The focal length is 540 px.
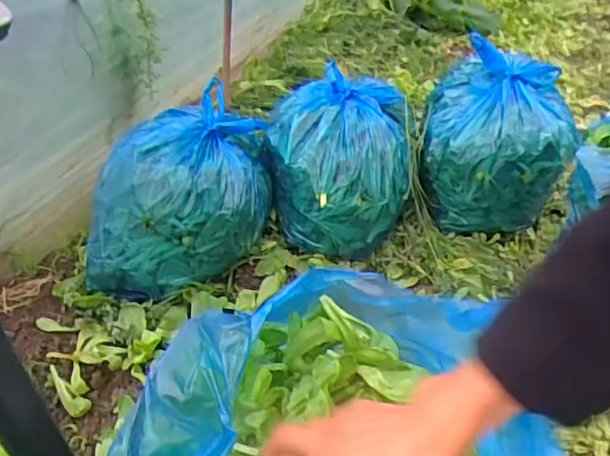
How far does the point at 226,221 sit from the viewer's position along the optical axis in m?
1.001

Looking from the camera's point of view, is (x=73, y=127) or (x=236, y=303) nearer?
(x=236, y=303)

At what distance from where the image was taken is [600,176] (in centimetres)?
81.4

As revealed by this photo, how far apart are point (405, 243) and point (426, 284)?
0.098 m

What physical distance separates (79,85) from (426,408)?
1.054 meters

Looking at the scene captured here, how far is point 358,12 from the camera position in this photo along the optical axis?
7.462ft

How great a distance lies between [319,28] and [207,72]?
74.6cm

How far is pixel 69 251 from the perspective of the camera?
1.200m

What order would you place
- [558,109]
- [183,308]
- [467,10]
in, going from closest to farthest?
[183,308]
[558,109]
[467,10]

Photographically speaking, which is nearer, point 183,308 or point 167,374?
point 167,374

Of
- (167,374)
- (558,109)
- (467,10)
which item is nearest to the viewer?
(167,374)

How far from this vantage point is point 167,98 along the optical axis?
1.608 metres

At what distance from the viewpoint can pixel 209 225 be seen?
3.254ft

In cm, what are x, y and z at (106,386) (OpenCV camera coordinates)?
(-34.6, 27.6, 94.5)

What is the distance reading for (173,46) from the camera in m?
1.633

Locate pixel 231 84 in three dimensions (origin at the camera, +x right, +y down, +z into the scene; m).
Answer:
(-0.242, -0.473, 1.789)

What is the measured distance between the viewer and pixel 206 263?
1026 mm

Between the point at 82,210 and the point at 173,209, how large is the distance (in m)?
0.417

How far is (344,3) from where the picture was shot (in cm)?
233.8

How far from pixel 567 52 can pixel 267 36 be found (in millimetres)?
1158

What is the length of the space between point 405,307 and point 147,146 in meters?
0.632

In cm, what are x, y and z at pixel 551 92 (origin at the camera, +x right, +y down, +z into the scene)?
(52.7, -29.0, 116.4)

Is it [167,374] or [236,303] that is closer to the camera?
[167,374]
